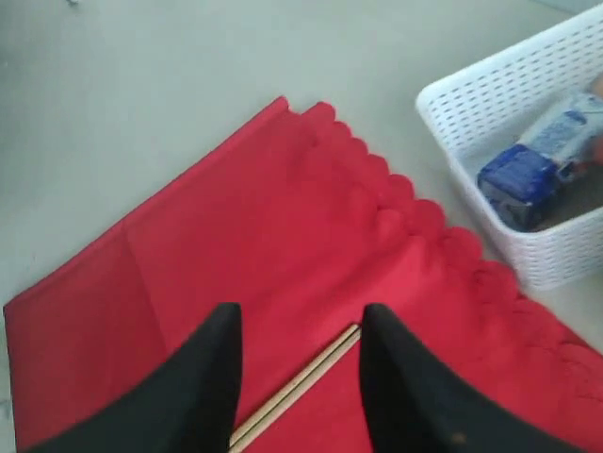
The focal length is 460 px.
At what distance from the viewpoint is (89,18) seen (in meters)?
0.931

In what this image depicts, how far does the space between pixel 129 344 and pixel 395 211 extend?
0.868ft

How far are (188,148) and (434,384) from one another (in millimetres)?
516

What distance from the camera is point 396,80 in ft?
1.598

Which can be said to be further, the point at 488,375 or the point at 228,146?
the point at 228,146

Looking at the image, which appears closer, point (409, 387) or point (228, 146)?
point (409, 387)

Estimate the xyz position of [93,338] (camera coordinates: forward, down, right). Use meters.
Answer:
(0.446, 0.124, -0.196)

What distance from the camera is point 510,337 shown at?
297 millimetres

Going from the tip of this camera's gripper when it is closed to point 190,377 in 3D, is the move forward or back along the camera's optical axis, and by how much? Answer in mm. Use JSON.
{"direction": "back", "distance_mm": 39}

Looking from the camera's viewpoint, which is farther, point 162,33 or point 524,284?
point 162,33

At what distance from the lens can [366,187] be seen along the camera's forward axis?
410mm

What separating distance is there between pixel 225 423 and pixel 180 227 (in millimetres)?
401

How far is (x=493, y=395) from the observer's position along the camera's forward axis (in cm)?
28.5

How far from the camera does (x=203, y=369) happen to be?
0.083m

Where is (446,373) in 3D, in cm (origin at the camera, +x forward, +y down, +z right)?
(8.5, 3.0, 2.6)

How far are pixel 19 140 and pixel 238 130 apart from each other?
437 mm

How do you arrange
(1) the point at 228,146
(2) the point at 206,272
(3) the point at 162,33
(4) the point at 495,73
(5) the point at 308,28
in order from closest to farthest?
(4) the point at 495,73 < (2) the point at 206,272 < (1) the point at 228,146 < (5) the point at 308,28 < (3) the point at 162,33

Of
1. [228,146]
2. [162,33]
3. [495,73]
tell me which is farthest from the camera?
[162,33]

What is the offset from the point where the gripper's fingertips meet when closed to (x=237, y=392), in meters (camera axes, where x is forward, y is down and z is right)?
(-0.008, 0.012, -0.014)

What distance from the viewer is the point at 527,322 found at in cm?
29.3

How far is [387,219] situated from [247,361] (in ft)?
0.522

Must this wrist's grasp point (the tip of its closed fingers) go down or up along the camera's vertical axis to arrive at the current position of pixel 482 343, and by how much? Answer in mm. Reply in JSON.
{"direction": "down", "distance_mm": 56}

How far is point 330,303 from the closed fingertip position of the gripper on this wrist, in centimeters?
24.9

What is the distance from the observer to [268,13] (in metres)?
0.669

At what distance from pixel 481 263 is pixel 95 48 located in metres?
0.780

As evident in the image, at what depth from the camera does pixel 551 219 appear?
1.061 ft

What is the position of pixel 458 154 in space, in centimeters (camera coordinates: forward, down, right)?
(38.6, -4.4, 13.1)
